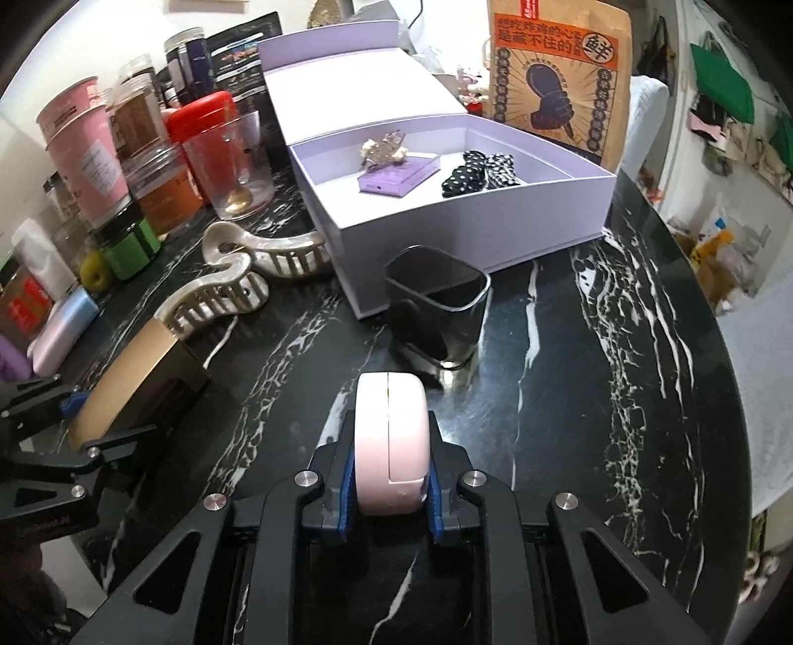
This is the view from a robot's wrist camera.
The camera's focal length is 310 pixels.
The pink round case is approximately 0.021 m in width.
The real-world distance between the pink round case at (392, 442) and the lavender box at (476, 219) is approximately 0.127 m.
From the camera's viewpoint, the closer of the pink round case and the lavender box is the pink round case.
